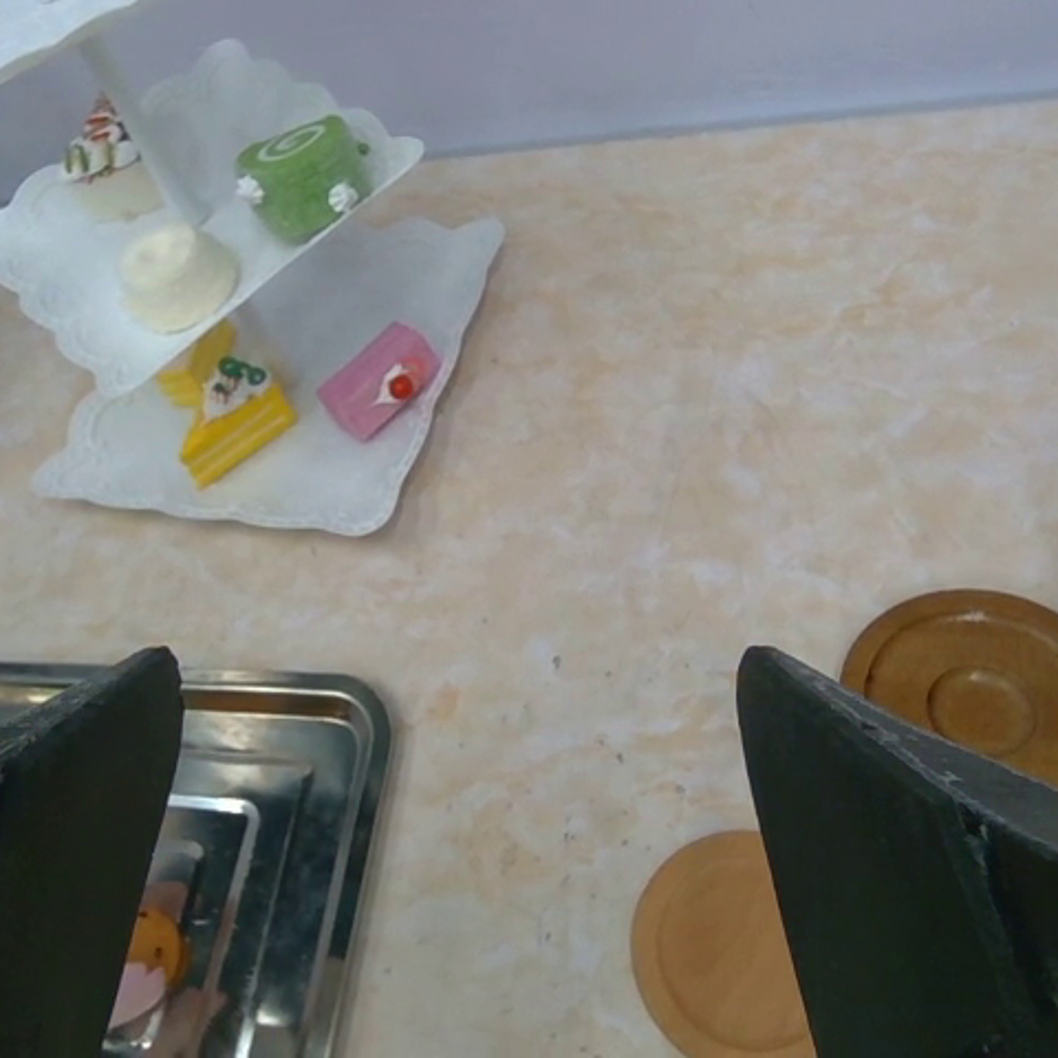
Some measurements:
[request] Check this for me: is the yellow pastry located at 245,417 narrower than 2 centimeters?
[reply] no
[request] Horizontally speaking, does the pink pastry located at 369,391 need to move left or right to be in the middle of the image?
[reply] right
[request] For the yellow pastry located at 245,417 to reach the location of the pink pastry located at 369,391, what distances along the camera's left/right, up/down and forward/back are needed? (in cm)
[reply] right by 7.4 centimeters, up by 1.3 centimeters and back by 1.6 centimeters
